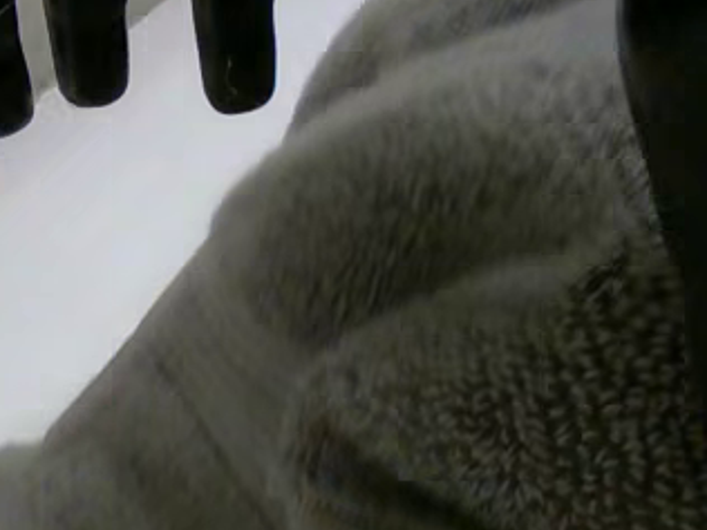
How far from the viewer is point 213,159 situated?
1.401ft

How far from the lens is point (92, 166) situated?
1.589ft

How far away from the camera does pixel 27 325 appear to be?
35.1cm

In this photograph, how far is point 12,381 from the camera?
31.7cm

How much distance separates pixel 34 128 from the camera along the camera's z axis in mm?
595

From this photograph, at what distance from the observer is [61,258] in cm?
39.7

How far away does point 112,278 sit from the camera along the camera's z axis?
36.1 cm
